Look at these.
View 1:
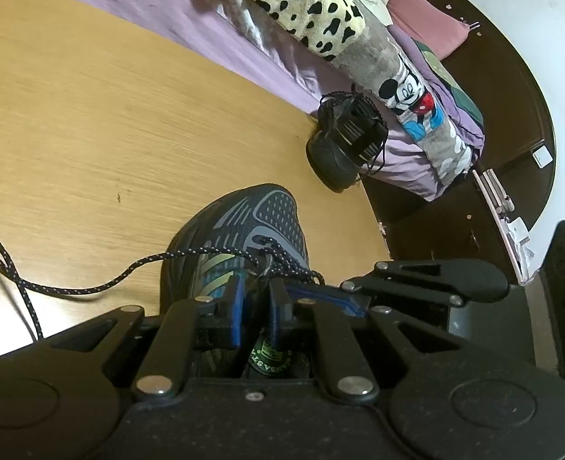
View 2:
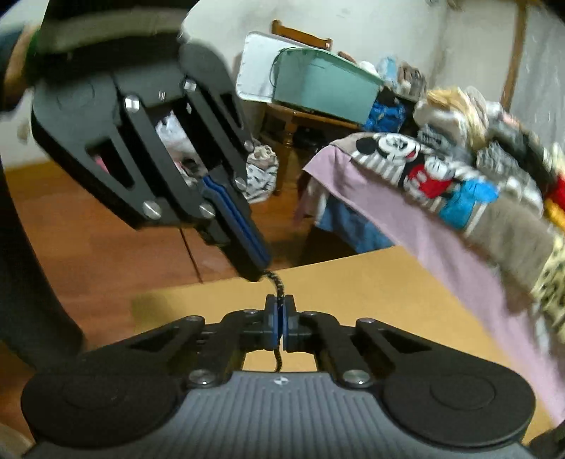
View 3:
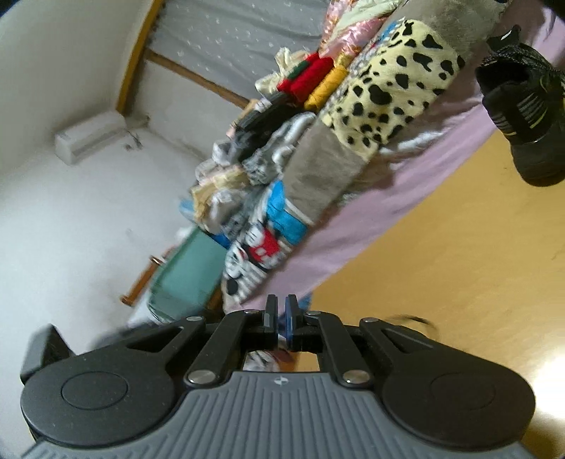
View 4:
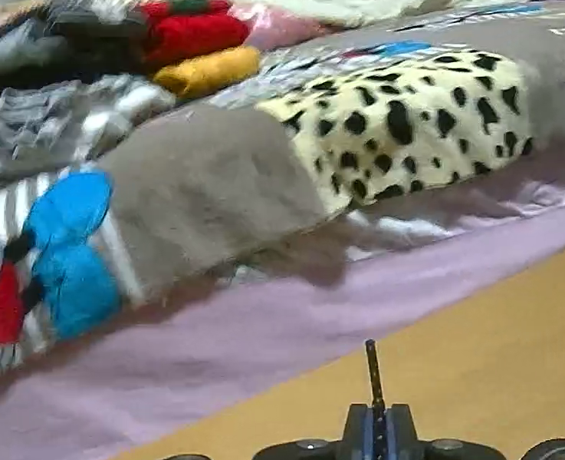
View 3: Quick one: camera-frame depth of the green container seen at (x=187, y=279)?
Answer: about 1290mm
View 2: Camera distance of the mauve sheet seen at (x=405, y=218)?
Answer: about 552mm
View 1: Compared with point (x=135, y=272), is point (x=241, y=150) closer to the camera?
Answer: no
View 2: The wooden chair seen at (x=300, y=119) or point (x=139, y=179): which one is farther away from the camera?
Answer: the wooden chair seen at (x=300, y=119)
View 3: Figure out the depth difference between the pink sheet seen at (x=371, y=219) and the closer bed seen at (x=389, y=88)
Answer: about 127mm
